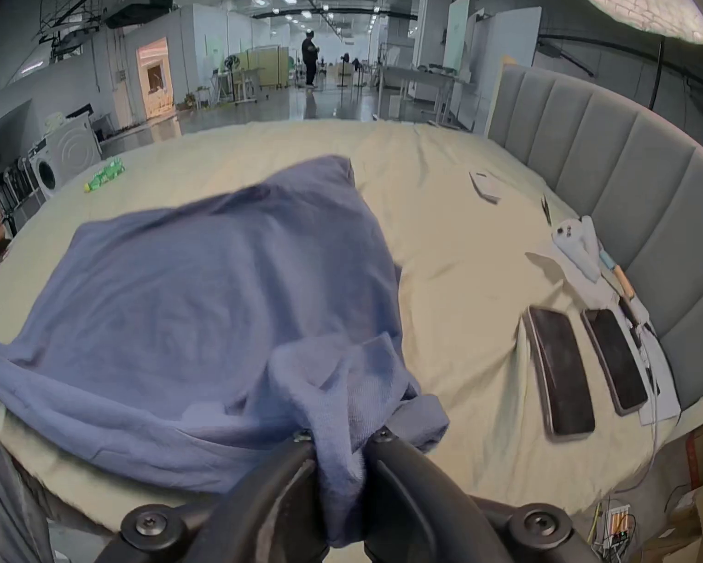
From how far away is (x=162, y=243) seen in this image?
0.334m

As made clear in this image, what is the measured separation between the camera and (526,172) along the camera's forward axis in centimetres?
62.7

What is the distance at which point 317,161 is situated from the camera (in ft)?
1.395

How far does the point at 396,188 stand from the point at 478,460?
43.4cm

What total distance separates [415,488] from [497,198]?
1.802 ft

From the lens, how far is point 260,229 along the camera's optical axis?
1.158ft

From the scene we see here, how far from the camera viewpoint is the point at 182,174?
51.9 centimetres

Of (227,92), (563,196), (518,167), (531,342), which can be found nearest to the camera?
(531,342)

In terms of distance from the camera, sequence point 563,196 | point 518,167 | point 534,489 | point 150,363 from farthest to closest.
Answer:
point 518,167 → point 563,196 → point 150,363 → point 534,489

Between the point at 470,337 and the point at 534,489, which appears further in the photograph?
the point at 470,337

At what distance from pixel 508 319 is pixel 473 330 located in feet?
0.184

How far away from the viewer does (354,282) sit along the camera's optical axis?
0.276 m

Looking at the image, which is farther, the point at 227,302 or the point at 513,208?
the point at 513,208

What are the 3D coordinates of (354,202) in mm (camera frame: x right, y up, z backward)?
(4, 114, -371)

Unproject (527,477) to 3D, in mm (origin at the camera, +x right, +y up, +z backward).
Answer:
(158, -167, -150)

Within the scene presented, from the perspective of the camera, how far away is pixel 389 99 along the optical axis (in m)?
2.969

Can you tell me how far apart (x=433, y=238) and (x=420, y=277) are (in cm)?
8.6

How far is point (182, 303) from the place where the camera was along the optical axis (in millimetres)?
260

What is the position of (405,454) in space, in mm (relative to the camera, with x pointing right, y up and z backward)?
(18, -55, -71)

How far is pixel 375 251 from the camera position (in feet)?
0.982

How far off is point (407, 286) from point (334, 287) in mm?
84

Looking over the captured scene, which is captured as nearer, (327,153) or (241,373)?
(241,373)

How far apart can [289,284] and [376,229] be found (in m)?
0.130
